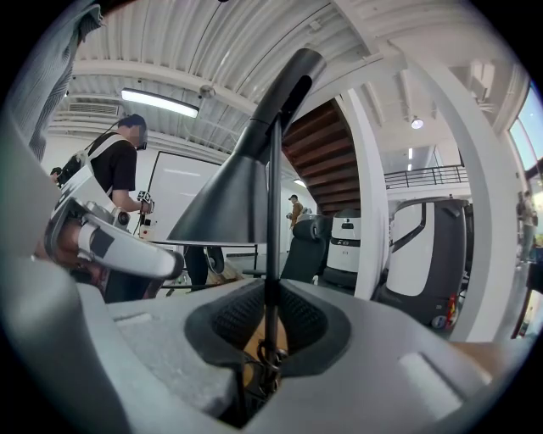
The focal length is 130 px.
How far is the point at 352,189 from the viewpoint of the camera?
7.349ft

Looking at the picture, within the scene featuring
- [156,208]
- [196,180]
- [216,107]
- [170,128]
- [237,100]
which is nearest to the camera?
[156,208]

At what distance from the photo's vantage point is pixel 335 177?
7.382 ft

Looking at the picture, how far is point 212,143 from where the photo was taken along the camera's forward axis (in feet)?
8.334

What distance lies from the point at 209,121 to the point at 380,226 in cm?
302.1

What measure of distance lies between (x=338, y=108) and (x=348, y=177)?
3.869 ft

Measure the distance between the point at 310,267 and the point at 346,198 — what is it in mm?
2215

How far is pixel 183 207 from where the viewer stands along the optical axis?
1071 mm

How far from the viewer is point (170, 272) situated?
0.246 feet

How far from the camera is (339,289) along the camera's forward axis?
144.0cm

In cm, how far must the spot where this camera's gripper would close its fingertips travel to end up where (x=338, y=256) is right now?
181.5

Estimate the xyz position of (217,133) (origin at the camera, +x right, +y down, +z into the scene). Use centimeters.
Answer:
(-114.2, -171.6, 225.6)

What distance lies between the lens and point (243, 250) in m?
3.324

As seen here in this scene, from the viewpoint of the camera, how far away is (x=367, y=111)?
217.1 cm

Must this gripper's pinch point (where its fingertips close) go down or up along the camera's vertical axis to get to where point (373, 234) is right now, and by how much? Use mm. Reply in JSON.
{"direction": "down", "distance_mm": 84}

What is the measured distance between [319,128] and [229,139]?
6.097ft

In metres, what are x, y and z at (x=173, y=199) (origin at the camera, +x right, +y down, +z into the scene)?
(-0.927, -0.157, 1.015)

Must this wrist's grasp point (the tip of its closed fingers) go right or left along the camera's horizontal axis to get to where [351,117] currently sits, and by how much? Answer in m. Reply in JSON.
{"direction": "right", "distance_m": 0.789}

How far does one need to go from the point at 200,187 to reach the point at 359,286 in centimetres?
167.7

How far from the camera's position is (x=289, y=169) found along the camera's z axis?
10.713 ft

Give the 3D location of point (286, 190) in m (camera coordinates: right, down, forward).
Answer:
(0.414, -0.805, 3.879)

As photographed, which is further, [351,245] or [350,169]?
[350,169]

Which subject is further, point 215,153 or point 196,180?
point 215,153

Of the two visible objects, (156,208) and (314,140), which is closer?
(156,208)

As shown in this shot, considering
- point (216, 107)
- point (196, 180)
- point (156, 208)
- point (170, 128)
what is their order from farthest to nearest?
point (170, 128) > point (216, 107) > point (196, 180) > point (156, 208)

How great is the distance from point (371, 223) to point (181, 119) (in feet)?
10.418

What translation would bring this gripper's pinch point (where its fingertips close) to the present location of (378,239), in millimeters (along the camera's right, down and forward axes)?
(1061, 177, 945)
